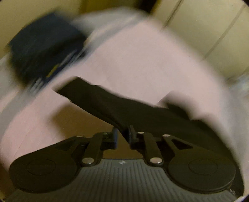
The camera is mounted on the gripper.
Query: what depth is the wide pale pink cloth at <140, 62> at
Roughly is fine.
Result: 56 cm
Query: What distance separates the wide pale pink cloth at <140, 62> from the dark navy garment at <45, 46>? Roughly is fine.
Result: 44 cm
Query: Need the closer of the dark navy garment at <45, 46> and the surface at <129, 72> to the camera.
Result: the dark navy garment at <45, 46>
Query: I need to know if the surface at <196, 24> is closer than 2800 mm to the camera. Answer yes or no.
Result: yes
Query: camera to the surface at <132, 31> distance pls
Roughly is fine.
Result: 72 cm
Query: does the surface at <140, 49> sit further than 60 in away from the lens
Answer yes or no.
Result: no
